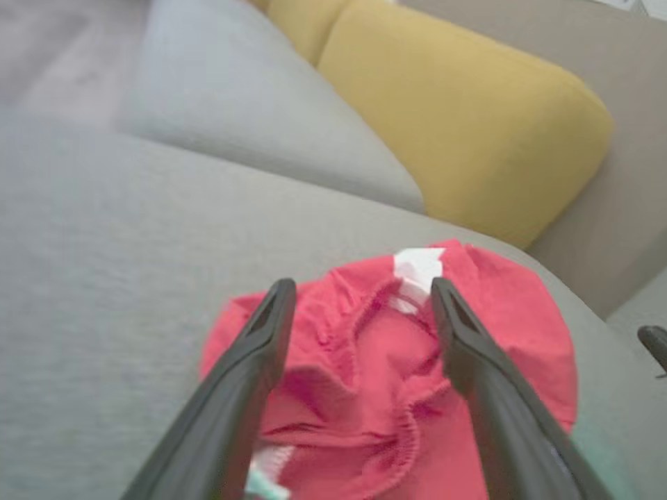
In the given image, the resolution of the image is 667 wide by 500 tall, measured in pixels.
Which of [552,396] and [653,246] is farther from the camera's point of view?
[653,246]

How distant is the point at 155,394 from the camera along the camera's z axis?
0.149 meters

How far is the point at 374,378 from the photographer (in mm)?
173

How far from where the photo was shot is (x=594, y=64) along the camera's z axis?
79.7cm

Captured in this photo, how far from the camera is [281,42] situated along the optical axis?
145.8 centimetres

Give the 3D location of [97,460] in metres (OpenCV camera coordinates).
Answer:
(-0.087, 0.077, 0.124)

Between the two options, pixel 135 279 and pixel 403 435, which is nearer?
pixel 403 435

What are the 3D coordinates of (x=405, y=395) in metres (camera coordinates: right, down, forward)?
(0.037, 0.075, 0.168)

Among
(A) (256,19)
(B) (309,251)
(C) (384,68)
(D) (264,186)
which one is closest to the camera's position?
(B) (309,251)

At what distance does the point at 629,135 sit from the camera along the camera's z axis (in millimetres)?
711

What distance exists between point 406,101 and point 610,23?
531 millimetres

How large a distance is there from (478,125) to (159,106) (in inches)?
23.16

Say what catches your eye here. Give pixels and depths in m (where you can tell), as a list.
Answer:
- garment (363, 368)
- yellow back cushion (472, 118): 0.716 m

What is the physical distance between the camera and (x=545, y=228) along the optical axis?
841 millimetres

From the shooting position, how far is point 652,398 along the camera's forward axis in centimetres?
36.7

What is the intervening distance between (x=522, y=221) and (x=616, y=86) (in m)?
0.395

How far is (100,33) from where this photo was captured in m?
1.669

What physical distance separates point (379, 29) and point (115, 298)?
1.210 m
